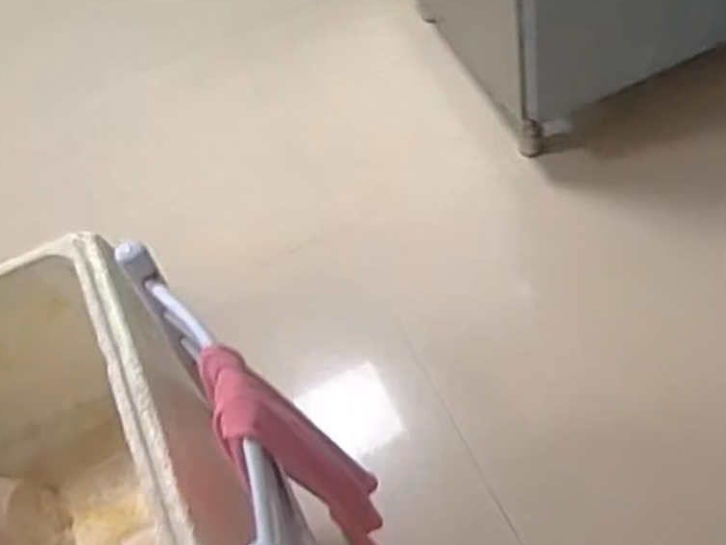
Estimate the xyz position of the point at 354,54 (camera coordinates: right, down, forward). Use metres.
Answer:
(0.003, -0.600, 2.174)

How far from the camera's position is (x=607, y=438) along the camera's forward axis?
61.56 inches

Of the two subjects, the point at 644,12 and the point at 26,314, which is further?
the point at 644,12

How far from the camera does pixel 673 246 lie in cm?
167.9

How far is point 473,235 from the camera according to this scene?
5.854 feet

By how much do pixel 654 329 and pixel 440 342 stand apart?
0.509m

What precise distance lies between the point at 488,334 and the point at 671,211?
0.561m

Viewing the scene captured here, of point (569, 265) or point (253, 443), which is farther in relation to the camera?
point (569, 265)

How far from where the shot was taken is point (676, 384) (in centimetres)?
156.9

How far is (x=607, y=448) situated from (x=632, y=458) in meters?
0.062

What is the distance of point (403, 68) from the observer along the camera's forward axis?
2.062 m

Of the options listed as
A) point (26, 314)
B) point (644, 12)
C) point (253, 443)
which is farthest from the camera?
point (644, 12)

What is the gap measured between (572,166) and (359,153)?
56.2 cm

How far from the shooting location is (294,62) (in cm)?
218.7

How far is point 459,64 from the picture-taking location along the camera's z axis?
202.0cm

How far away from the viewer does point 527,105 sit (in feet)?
5.217

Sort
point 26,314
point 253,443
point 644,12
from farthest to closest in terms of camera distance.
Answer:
1. point 644,12
2. point 26,314
3. point 253,443

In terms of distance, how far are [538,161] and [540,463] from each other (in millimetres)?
747

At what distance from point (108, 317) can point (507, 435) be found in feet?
3.036

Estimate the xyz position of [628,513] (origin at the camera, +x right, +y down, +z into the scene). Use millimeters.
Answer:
(595, 540, 1510)

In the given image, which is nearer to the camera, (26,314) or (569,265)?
(26,314)

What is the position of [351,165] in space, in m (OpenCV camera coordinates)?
(-0.008, -0.270, 1.994)

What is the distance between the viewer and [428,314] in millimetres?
1658
